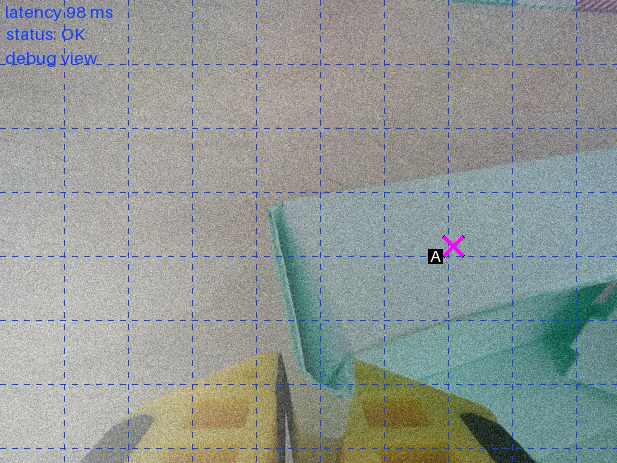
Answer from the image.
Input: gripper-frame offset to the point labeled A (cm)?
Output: 2.7 to the right, then 3.9 up, then 0.7 back
